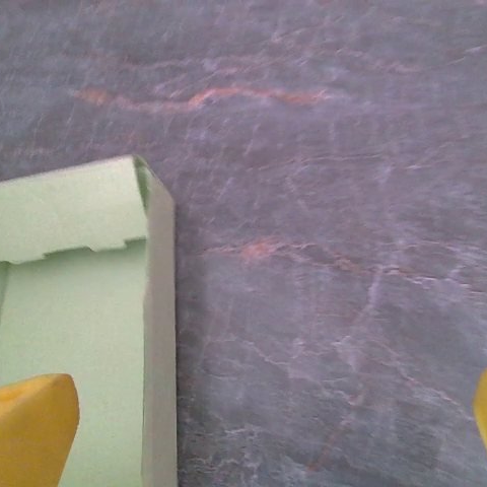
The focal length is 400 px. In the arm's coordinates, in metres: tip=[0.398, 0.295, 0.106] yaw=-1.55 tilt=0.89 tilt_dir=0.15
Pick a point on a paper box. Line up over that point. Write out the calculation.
Paper box: pixel (56, 256)
Spot straight below the gripper: (307, 404)
Gap right in the image ≈ -0.137 m
Gap up in the image ≈ 0.078 m
Image right, in the arm's axes = (cos(yaw), sin(yaw)) = (cos(-1.55), sin(-1.55)) = (0.021, -1.000)
Image up, in the arm's axes = (-sin(yaw), cos(yaw)) = (1.000, 0.021)
Move = gap right * image right + gap up * image up = -0.137 * (0.021, -1.000) + 0.078 * (1.000, 0.021) = (0.075, 0.139) m
New position = tip + move = (0.398, 0.295) + (0.075, 0.139) = (0.473, 0.434) m
Distance to move = sqrt(0.075^2 + 0.139^2) = 0.158 m
Lined up already (within 0.02 m)? 0.158 >= 0.02, so no
